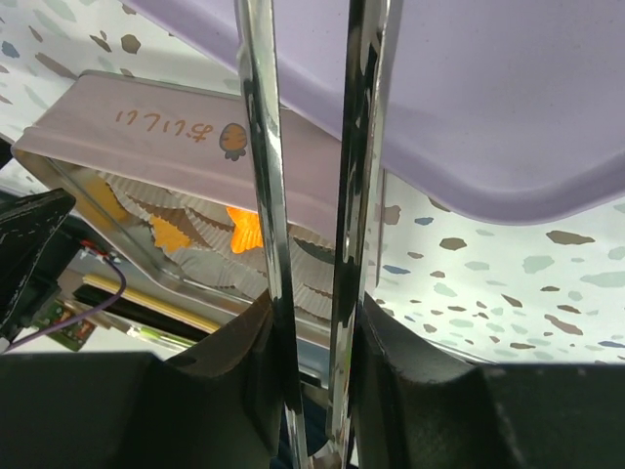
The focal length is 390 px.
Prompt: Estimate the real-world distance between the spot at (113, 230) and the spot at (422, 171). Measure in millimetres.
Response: Around 219 millimeters.

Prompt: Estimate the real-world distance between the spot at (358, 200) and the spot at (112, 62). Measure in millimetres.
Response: Around 181 millimeters.

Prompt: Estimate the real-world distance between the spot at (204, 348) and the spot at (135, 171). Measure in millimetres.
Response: Around 112 millimeters.

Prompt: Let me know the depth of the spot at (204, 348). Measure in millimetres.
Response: Around 80 millimeters.

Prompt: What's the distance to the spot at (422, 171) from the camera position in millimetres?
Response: Around 166 millimeters.

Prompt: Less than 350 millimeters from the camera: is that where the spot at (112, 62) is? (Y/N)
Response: Y.

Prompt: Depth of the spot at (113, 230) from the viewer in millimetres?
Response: Around 271 millimeters.

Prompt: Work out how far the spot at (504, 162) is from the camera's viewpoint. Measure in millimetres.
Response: Around 151 millimeters.

